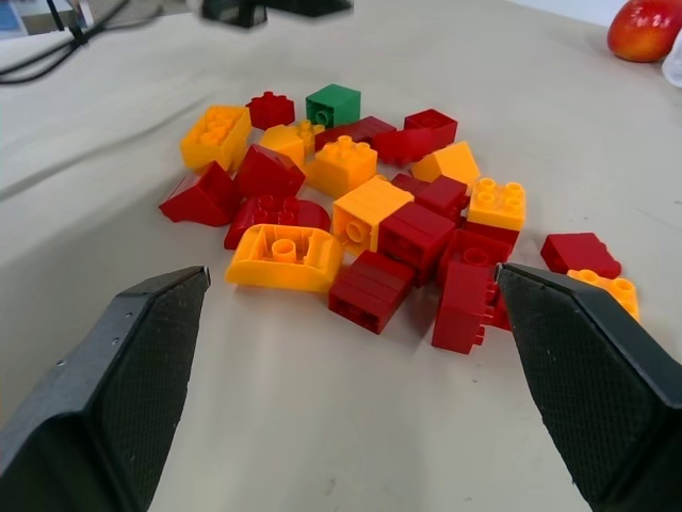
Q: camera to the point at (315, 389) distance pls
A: 19.0 centimeters.
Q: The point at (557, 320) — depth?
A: 7.7 centimeters.
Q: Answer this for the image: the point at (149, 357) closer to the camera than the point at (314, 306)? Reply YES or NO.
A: YES.
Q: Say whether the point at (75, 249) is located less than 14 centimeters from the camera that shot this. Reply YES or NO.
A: NO.
